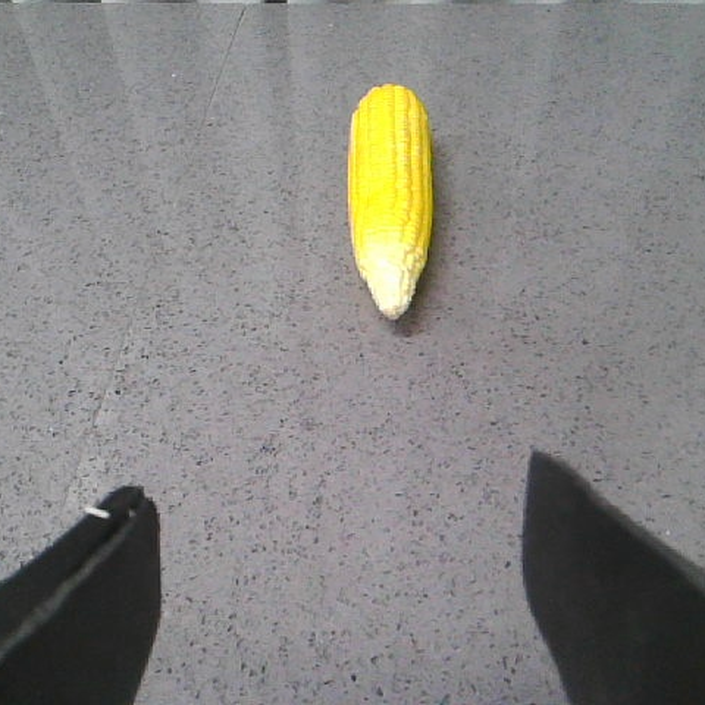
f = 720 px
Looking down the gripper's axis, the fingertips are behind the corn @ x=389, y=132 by 13 inches.
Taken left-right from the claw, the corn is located 1 inch to the right.
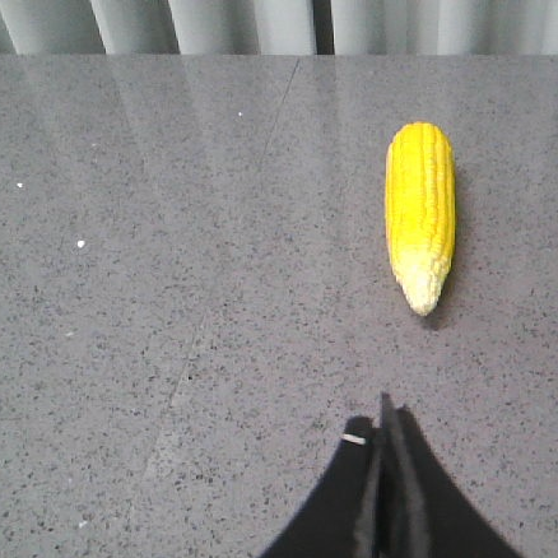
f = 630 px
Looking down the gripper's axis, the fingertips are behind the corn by 13 inches.
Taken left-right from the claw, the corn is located 1 inch to the right.
